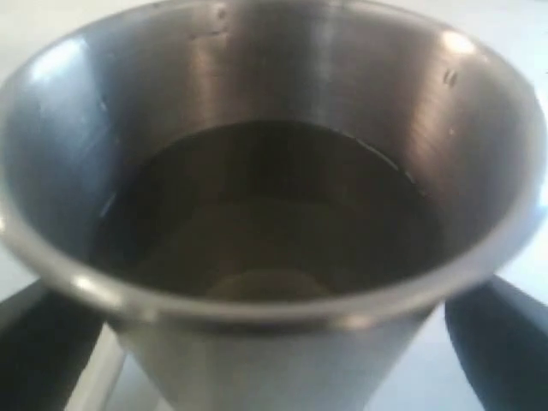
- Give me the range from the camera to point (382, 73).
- It's 10.5 cm away.
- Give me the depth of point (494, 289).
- Point (494, 289) sits about 9.8 cm away.
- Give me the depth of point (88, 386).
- Point (88, 386) sits about 15.6 cm away.
